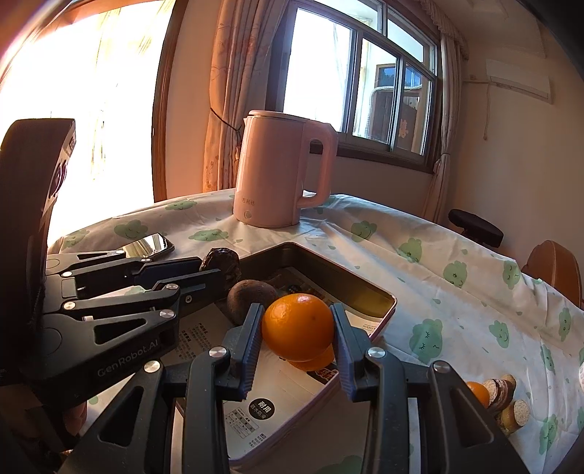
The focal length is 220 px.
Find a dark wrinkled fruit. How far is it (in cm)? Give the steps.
Pixel: (248, 292)
Edges: (228, 310), (269, 284)
Span in pixels = √((269 − 228)² + (310 − 284)²) = 49 px
Actual span ≈ 4.3 cm
Distance from the camera = focal length × actual span / span in pixels = 220 × 4.3 / 49 = 19.3 cm
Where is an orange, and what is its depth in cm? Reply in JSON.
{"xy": [296, 323], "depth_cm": 9.6}
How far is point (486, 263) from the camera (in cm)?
28.3
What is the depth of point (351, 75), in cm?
112.4
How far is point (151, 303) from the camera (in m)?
0.09
